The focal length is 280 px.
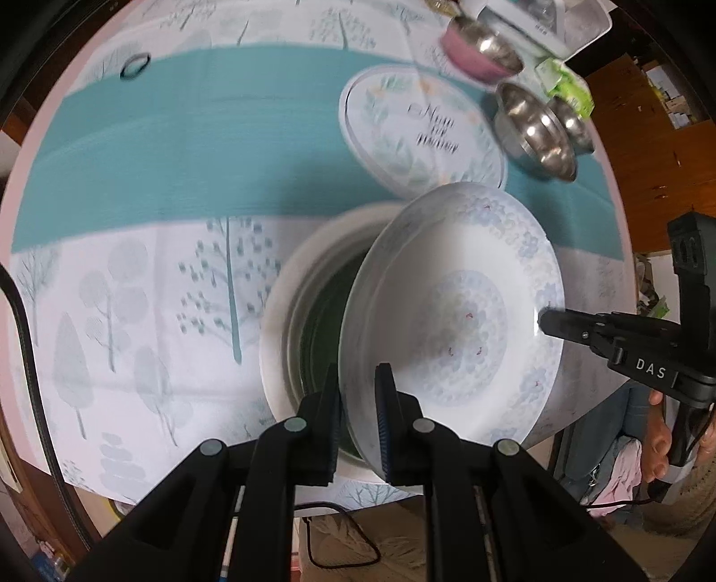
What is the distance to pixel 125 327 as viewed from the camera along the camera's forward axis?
0.157 m

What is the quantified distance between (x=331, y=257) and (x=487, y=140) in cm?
24.6

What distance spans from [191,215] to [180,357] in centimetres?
10.7

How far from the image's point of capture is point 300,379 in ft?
0.593

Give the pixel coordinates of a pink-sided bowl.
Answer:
(479, 49)

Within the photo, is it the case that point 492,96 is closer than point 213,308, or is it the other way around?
point 213,308

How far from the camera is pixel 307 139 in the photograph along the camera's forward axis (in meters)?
0.201

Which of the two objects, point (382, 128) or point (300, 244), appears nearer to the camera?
point (300, 244)

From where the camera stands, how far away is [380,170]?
0.714ft

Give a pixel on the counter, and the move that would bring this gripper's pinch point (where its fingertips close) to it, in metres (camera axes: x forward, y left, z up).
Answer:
[134, 314], offset (0.029, 0.169, 0.027)

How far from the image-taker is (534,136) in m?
0.271

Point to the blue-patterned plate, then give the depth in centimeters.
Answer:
(451, 323), 14.7 centimeters

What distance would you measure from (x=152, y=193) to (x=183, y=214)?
4.0 centimetres

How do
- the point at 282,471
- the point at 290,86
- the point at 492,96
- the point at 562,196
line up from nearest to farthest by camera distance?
the point at 282,471
the point at 290,86
the point at 492,96
the point at 562,196

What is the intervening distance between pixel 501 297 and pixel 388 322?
87mm

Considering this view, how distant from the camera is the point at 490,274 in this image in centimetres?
15.9

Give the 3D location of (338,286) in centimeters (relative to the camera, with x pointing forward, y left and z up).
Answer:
(19.4, 1.3, 1.2)

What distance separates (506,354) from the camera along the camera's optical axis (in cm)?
16.7

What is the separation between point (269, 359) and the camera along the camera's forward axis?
0.171 m

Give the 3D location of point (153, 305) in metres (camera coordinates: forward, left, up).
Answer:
(0.165, 0.151, -0.001)
